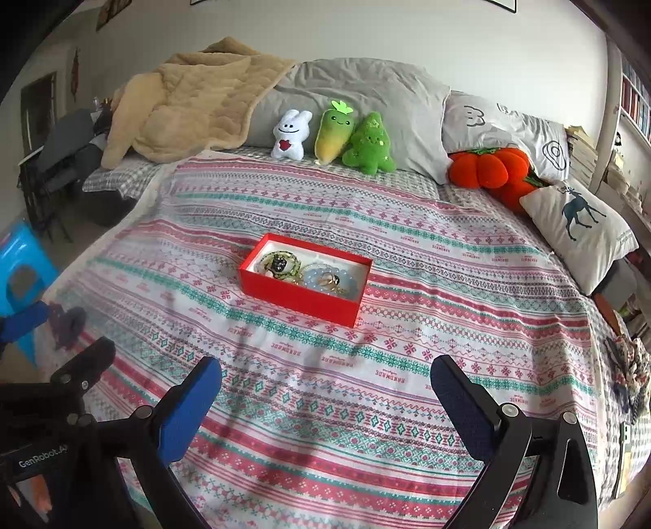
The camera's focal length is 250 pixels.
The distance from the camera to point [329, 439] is 226 millimetres.
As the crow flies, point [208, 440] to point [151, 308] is 231 millimetres.
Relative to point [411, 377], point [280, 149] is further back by 410 millimetres.
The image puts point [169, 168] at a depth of 667 millimetres.
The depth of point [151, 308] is 328 millimetres.
